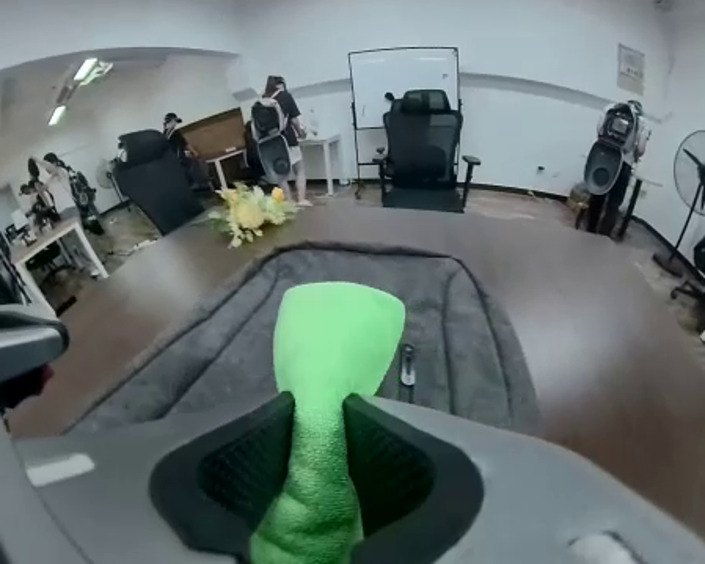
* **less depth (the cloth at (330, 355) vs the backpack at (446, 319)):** cloth
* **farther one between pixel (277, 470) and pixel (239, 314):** pixel (239, 314)
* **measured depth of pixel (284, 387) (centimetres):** 10.6
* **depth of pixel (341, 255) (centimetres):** 32.3
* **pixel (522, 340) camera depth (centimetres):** 24.7
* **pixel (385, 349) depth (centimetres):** 12.2
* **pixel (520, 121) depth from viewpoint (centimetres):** 221.0
